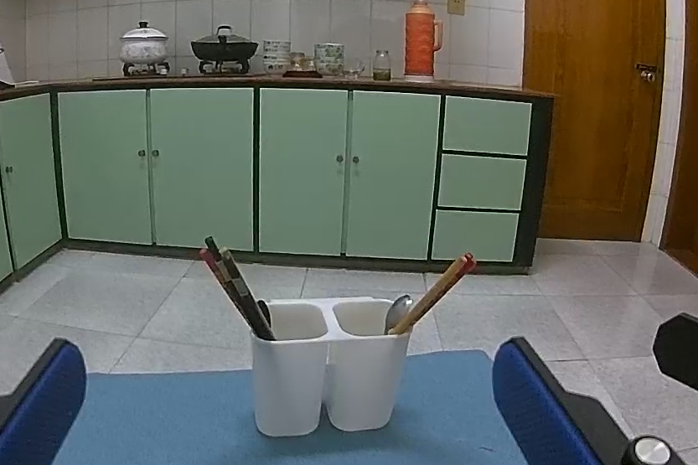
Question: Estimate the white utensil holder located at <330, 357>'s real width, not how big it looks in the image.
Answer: around 13.9 centimeters

